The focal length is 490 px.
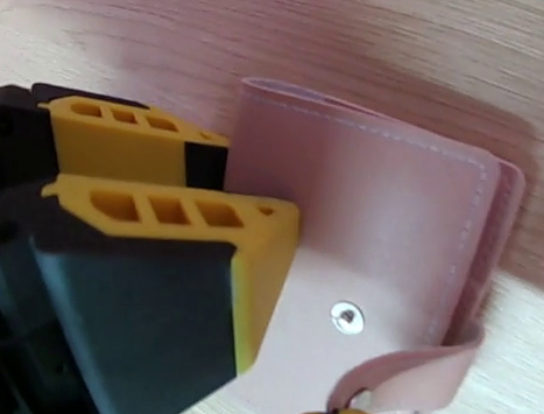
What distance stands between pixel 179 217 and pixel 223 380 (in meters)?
0.039

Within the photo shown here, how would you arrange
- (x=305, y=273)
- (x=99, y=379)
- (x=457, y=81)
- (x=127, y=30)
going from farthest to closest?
(x=127, y=30) > (x=305, y=273) > (x=457, y=81) > (x=99, y=379)

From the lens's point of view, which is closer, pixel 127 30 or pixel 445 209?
pixel 445 209

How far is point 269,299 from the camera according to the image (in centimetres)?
11.2

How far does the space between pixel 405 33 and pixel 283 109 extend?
37 millimetres

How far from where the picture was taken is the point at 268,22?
0.454 feet

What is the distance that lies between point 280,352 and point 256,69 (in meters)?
0.087

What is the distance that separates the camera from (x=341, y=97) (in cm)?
13.0

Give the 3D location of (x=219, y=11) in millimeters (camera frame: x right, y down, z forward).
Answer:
(-18, -62, 148)

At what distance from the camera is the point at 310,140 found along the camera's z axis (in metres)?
0.123

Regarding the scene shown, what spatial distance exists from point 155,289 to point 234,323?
22 mm

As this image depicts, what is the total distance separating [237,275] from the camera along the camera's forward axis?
0.309 feet

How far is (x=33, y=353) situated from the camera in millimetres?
85

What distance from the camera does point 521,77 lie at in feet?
0.331

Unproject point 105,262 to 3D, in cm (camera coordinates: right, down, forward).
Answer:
(-2.8, 0.9, 7.8)

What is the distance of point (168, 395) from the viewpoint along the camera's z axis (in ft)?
0.336

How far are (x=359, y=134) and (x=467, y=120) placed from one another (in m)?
0.027

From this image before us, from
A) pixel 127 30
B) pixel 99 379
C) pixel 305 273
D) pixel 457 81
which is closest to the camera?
pixel 99 379

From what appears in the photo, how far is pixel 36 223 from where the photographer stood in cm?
7.8

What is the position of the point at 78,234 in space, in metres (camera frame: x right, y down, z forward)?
(-0.033, 0.005, 0.079)

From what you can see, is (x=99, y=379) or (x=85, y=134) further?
(x=85, y=134)

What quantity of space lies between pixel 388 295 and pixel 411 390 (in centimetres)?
2.6
